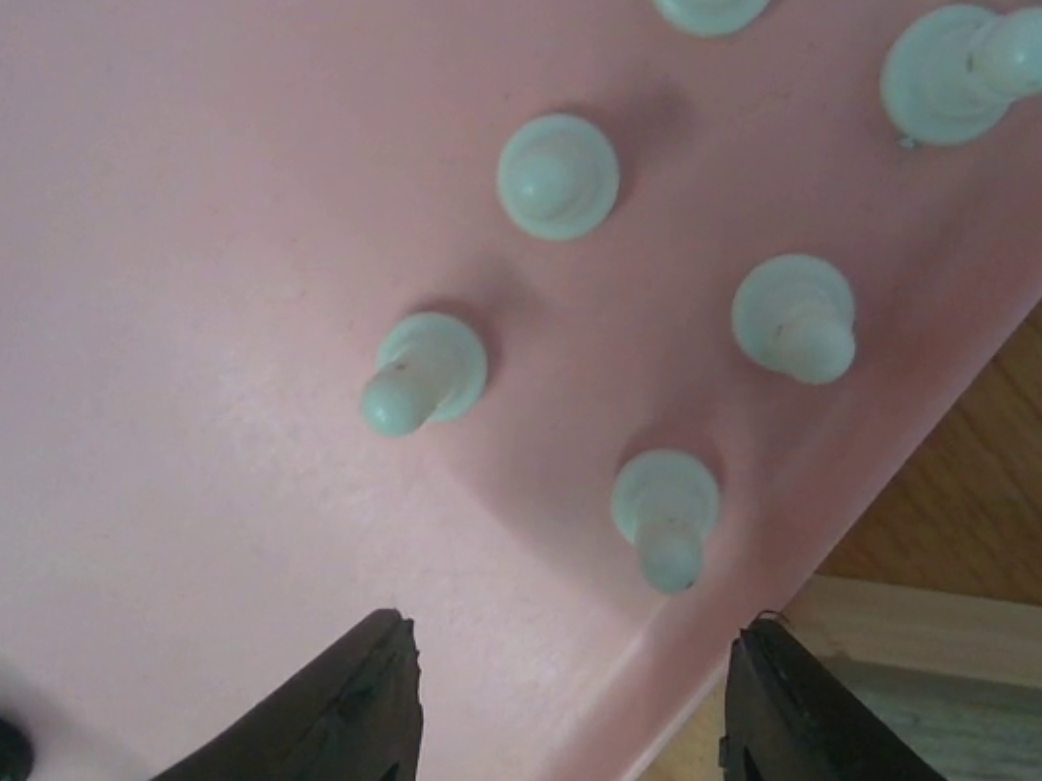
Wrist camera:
Input: I'm wondering how far the pink tray near <229, 134> is from the white pawn near <967, 60>. Report lengths in millimetres.
Output: 93 mm
Input: How far from the camera would you say the cream-white pawn near <667, 495> is (millimetres)?
Output: 105 mm
Input: Looking at the picture, what's the actual width of the cream-white pawn near <667, 495> (millimetres)?
Output: 14 mm
Input: So which is further, the white pawn near <967, 60> or the pink tray?
Output: The pink tray
